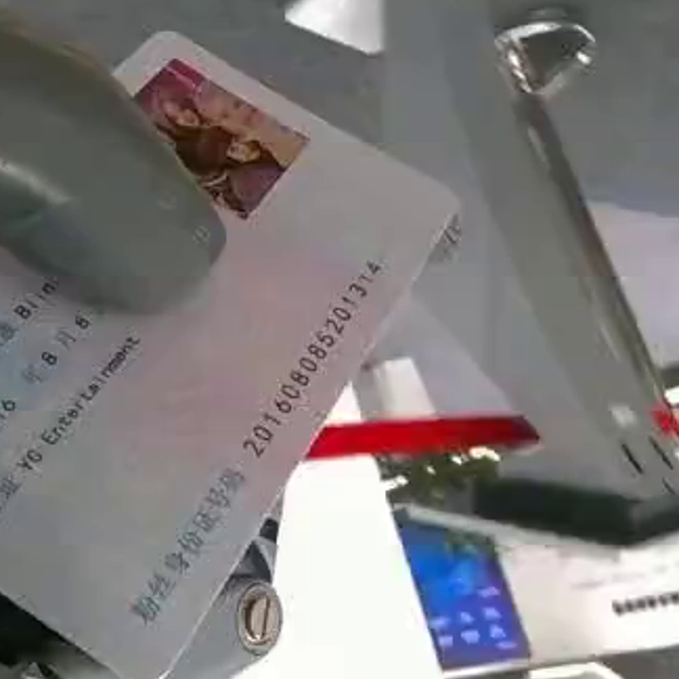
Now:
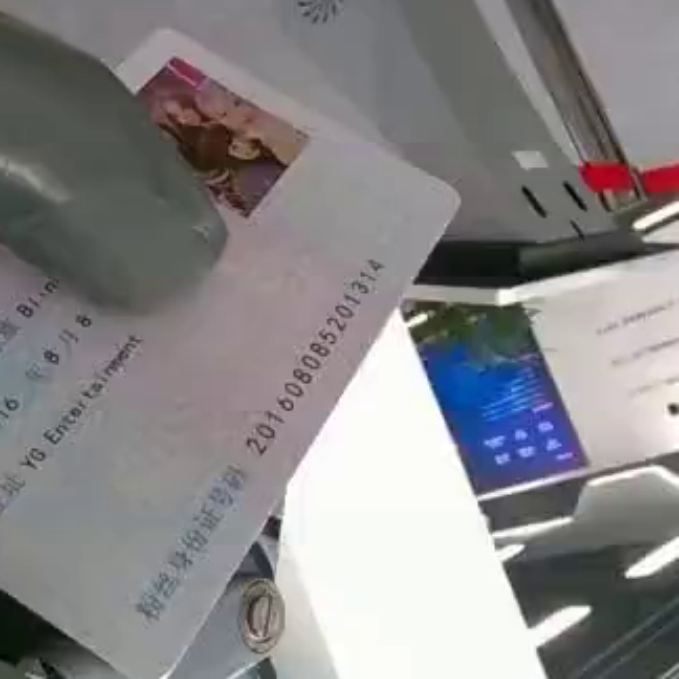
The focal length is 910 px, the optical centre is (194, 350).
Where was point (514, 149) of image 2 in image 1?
[611, 404]
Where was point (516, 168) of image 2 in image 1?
[614, 422]
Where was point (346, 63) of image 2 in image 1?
[454, 302]
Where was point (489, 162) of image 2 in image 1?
[592, 415]
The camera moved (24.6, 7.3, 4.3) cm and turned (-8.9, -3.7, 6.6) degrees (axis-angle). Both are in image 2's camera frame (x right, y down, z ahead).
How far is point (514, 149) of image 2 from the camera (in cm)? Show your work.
Match in image 1: (611, 404)
Lens distortion: small
With the camera's turn undone = (611, 404) rotated by (8.9, 3.7, -6.6) degrees = (683, 208)
Shift in x = 683 − 514 = 169 px
Pixels from centre = 683 − 194 = 489 px
Depth = (focal length × move right − pixels from centre × move ahead) ÷ shift = (910 × 24.6 − 489 × 4.3) ÷ 169 = (22386 − 2102.7) ÷ 169 = 20283.3 ÷ 169 = 120.0 cm
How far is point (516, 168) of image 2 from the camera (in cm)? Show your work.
Match in image 1: (614, 422)
Lens distortion: small
With the camera's turn undone = (614, 422) rotated by (8.9, 3.7, -6.6) degrees = (687, 227)
Shift in x = 687 − 516 = 171 px
Pixels from centre = 687 − 194 = 493 px
Depth = (focal length × move right − pixels from centre × move ahead) ÷ shift = (910 × 24.6 − 493 × 4.3) ÷ 171 = (22386 − 2119.9) ÷ 171 = 20266.1 ÷ 171 = 118.5 cm
